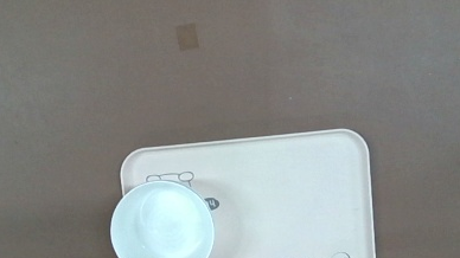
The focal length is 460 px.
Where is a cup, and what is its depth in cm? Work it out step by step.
Position in the image: (163, 226)
Edge pixels: (110, 231), (213, 231)
Size in the image = 213 - 110 = 103 px
True size ≈ 11.8 cm
Distance = focal length * true size / size in the image = 460 * 11.8 / 103 = 52.7 cm
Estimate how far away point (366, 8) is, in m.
0.546
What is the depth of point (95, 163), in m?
0.575
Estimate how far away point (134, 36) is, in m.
0.556
